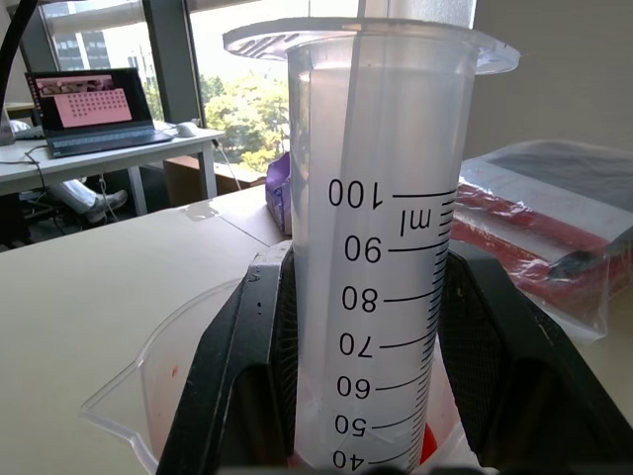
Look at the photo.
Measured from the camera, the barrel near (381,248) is 7.2 centimeters away.
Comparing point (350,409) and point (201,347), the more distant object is point (350,409).
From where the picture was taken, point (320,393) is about 8.8 centimeters away.
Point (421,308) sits 7.8 centimeters from the camera.
